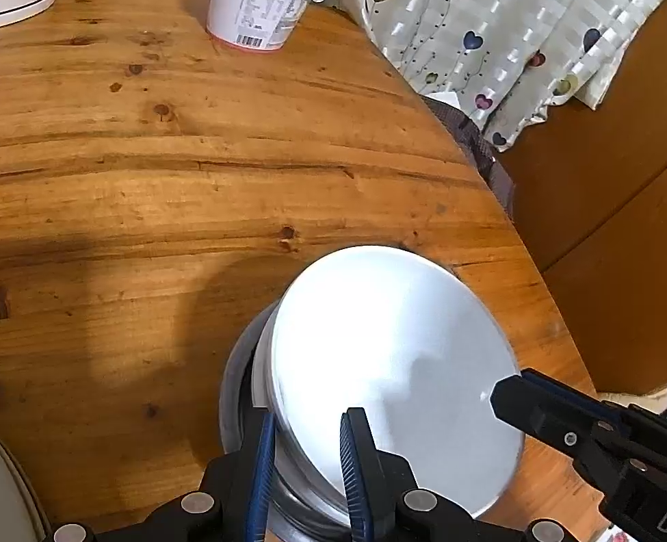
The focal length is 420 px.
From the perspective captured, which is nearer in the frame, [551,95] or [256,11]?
[256,11]

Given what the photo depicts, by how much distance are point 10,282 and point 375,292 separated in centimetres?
18.1

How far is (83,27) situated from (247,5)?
0.164 meters

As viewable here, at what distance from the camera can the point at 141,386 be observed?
0.172 meters

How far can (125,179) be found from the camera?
23.2 centimetres

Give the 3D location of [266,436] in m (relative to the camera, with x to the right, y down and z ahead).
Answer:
(-0.017, 0.044, 0.104)

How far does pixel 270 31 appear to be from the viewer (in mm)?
373

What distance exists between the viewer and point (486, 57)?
2.736 ft

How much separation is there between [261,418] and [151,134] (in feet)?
0.761

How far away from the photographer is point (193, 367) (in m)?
0.189

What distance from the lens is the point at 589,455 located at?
112 millimetres

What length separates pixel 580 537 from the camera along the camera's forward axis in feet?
0.757

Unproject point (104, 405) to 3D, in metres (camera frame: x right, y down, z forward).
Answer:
(-0.102, 0.058, 0.160)

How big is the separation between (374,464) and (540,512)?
0.230 m

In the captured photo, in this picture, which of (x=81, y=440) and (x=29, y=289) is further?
(x=29, y=289)

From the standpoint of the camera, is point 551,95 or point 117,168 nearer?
point 117,168

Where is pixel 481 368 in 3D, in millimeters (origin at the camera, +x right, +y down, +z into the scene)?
(66, 42, 174)

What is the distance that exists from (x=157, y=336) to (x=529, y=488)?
0.253 m

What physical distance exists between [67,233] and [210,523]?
0.191 metres

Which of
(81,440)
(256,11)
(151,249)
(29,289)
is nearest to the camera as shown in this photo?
(81,440)

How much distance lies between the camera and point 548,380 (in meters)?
0.166

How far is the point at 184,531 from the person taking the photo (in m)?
0.062

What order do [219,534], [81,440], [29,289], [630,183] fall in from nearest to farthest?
1. [219,534]
2. [81,440]
3. [29,289]
4. [630,183]
